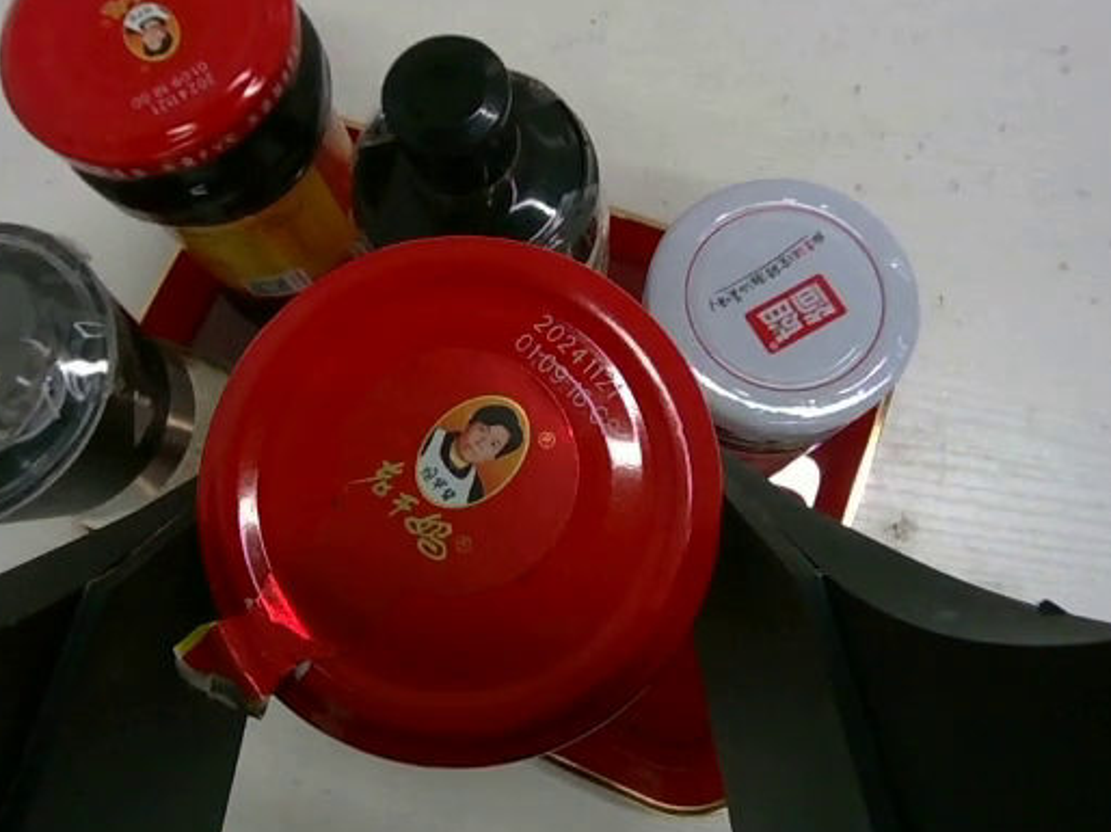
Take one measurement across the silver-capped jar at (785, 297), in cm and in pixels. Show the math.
Actual size ~ 6.0 cm
Opposite edges: (728, 189), (851, 422)
Size in pixels = sqrt((851 - 728)**2 + (422 - 189)**2) = 263 px
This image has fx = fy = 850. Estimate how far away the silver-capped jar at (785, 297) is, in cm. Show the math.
Depth = focal length * actual size / size in pixels = 850 * 6.0 / 263 = 19.4 cm
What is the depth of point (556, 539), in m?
0.101
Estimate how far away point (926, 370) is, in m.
0.282
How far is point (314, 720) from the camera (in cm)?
9.9
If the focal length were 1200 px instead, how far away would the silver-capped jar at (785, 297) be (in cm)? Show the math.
Depth = focal length * actual size / size in pixels = 1200 * 6.0 / 263 = 27.4 cm
